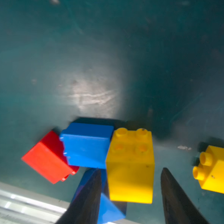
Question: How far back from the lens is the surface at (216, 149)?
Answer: About 9.5 centimeters

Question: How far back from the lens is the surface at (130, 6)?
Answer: About 7.3 centimeters

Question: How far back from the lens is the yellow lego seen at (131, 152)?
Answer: About 8.7 centimeters

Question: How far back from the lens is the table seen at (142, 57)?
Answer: About 8.4 centimeters

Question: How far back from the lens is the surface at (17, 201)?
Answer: About 19.7 centimeters

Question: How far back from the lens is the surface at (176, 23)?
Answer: About 7.1 centimeters

